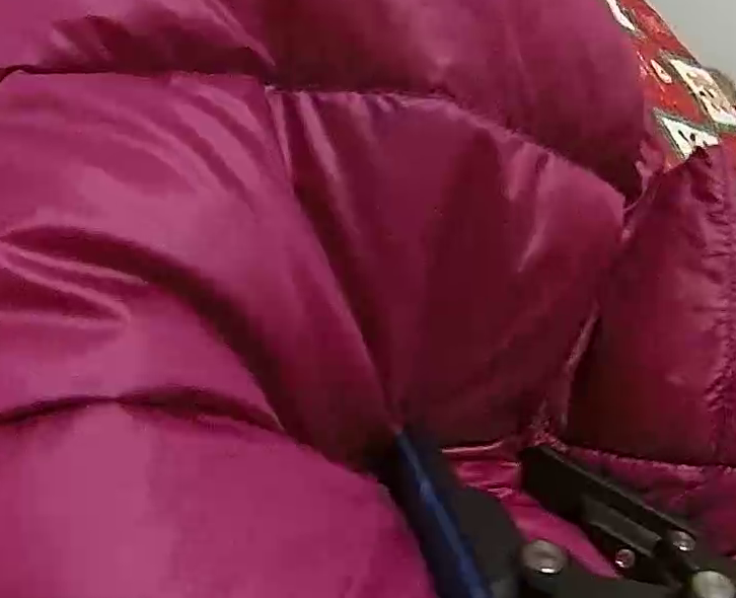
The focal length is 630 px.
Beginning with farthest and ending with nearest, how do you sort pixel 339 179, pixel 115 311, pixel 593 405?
pixel 593 405
pixel 339 179
pixel 115 311

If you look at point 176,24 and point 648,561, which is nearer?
point 176,24

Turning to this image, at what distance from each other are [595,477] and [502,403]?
0.030 m

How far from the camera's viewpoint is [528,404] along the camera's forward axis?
0.151 meters

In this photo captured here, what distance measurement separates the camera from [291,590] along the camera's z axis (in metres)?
0.065

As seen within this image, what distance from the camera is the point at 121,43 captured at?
0.090 metres

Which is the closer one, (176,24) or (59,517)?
(59,517)

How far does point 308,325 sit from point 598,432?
0.092 m

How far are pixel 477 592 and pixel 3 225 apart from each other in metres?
0.083

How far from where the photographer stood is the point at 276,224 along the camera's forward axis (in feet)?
0.306

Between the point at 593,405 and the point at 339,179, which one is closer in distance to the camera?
the point at 339,179

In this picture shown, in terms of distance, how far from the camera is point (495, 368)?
13.6 centimetres

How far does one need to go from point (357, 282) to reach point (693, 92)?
1.440ft

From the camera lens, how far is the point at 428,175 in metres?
0.114

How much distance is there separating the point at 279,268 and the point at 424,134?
0.040m

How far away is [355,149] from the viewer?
108 millimetres

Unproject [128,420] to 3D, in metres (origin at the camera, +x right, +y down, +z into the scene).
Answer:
(-0.028, 0.015, 0.069)

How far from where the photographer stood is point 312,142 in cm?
10.5

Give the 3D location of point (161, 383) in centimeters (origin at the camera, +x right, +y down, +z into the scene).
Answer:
(-2.5, 1.1, 7.4)

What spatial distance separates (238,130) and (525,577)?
79mm

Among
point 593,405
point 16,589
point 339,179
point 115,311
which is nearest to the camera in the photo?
point 16,589

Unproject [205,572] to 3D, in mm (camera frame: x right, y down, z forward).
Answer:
(-16, 30, 61)

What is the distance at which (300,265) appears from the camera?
0.314 feet
